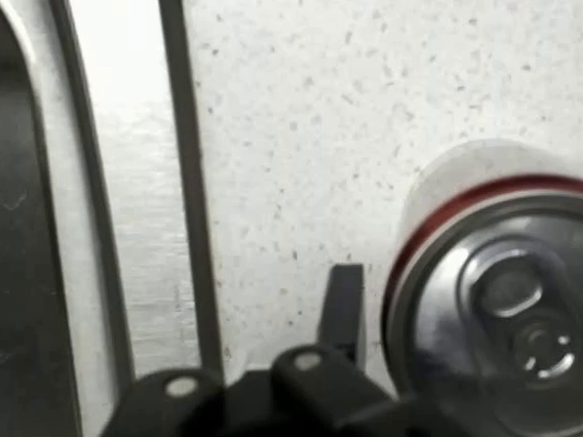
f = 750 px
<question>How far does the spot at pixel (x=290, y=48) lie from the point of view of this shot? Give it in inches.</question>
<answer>9.1in</answer>
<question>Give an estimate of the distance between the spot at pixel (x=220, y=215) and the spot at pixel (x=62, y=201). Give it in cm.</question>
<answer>4.8cm</answer>
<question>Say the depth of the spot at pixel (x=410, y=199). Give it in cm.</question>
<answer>22.8cm</answer>
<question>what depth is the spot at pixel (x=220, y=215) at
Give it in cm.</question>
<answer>24.2cm</answer>
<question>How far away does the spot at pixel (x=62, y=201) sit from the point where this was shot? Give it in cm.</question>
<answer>24.6cm</answer>
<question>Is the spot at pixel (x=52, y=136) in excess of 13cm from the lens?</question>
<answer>yes</answer>
